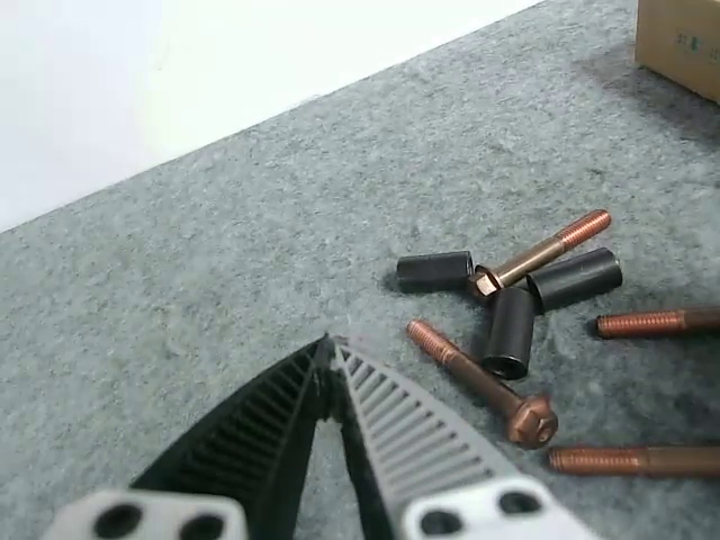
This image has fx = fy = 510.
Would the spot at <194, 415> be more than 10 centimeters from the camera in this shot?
yes
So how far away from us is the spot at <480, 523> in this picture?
7.1 centimeters
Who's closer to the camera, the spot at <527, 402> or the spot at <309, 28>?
the spot at <527, 402>
